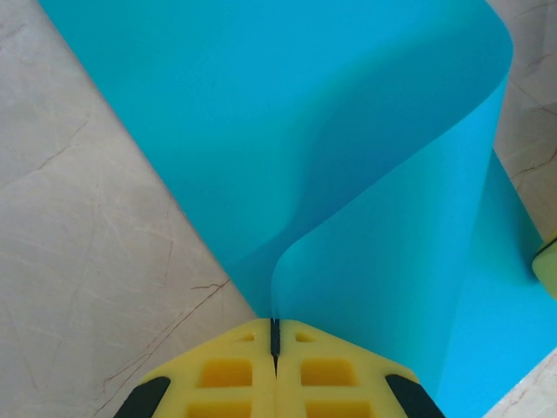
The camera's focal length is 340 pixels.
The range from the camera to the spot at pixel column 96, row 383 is 8.7cm.
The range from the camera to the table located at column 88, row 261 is 8.7cm.
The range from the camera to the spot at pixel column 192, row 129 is 9.1cm.
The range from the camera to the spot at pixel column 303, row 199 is 9.8cm.
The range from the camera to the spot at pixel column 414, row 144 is 10.6cm.
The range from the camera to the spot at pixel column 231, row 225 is 9.4cm.
